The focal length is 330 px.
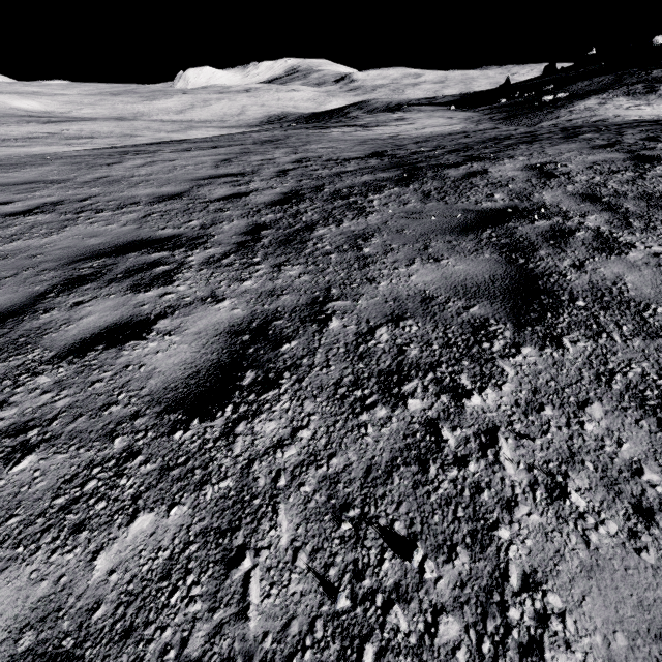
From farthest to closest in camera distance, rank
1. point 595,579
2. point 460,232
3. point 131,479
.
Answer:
point 460,232
point 131,479
point 595,579

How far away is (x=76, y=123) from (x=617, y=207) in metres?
77.3

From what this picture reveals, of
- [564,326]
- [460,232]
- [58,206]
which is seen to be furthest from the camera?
[58,206]

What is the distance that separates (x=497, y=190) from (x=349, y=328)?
379 centimetres

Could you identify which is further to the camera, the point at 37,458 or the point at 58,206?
the point at 58,206

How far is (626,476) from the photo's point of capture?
1305 millimetres

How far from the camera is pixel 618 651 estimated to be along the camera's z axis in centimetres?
92

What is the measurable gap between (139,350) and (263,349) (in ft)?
2.75

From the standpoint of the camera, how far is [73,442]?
1.62 metres

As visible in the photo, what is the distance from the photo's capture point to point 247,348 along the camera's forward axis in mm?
2176

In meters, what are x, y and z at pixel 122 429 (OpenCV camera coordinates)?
(-1.05, 0.50, 1.67)

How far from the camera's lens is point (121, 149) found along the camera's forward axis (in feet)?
38.4

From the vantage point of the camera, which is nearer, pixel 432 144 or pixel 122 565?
pixel 122 565

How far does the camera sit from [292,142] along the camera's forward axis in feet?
42.7

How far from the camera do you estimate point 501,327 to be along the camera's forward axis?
2131 mm

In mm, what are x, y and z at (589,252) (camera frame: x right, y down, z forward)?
(2246, -680, 2881)

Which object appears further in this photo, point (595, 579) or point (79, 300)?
point (79, 300)

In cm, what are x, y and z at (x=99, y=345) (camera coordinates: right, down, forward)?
(-158, 10, 226)

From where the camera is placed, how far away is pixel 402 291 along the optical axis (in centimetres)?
260

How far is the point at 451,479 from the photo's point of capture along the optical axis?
4.43ft

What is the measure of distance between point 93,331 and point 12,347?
1.65 feet

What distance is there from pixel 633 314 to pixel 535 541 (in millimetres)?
1781

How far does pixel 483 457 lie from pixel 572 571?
0.44m
